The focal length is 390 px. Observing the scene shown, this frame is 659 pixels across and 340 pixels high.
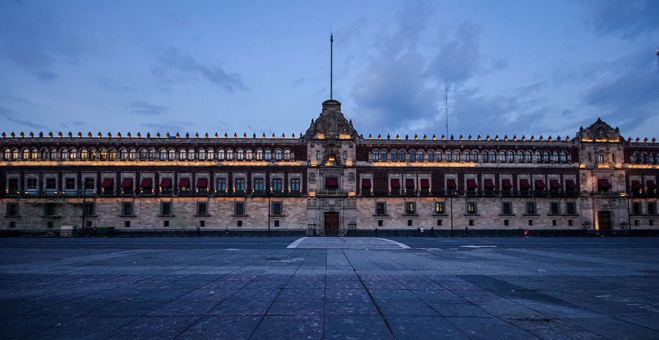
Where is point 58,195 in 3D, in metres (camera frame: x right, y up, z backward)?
(-36.93, -3.50, -53.59)

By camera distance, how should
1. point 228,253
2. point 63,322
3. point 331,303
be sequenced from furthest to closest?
point 228,253
point 331,303
point 63,322

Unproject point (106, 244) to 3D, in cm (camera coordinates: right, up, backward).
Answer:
(-1805, -605, -3183)

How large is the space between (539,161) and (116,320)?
61.4 metres

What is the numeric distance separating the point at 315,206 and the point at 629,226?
45.2 meters

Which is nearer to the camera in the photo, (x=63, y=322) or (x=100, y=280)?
(x=63, y=322)

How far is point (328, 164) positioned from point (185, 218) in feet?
68.8

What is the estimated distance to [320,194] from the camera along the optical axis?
54.7 metres

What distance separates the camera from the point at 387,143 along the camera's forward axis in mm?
56469

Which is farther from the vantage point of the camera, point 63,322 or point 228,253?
point 228,253

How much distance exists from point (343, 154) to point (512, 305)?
47388 millimetres

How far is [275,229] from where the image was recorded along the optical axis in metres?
53.8

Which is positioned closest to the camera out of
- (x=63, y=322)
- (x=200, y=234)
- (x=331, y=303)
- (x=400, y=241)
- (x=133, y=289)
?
(x=63, y=322)

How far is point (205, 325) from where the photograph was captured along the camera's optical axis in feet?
22.7

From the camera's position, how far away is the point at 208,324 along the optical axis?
698 cm

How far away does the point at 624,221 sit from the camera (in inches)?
2228

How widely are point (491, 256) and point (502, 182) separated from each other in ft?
130

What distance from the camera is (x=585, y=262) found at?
18.0m

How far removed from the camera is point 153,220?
53594 mm

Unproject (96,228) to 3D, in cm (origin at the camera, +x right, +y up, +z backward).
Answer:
(-2899, -726, -4888)

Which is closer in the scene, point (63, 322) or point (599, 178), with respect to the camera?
point (63, 322)

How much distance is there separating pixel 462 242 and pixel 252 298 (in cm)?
2934

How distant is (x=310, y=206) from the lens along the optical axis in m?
54.4
